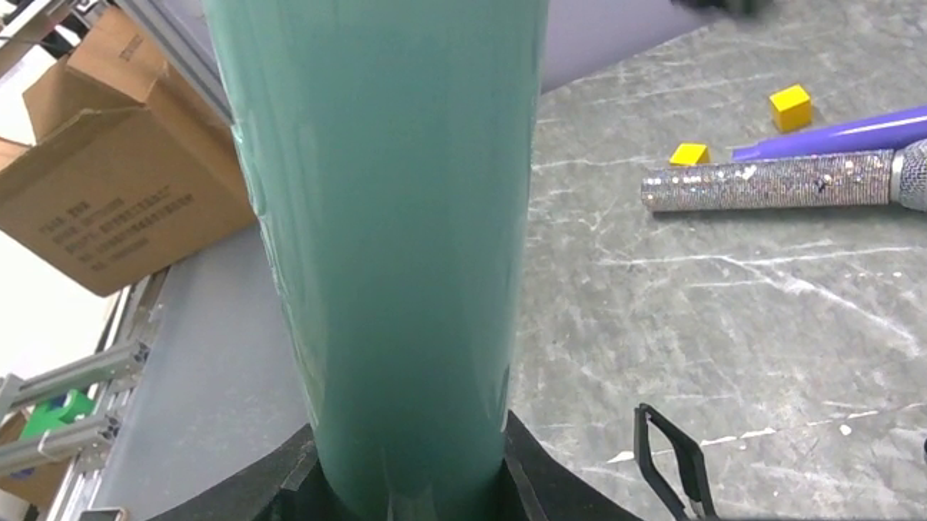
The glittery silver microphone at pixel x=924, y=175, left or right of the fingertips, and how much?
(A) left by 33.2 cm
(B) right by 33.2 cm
B
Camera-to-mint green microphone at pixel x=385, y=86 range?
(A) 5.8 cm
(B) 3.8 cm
A
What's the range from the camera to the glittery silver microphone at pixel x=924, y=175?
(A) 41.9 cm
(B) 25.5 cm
A
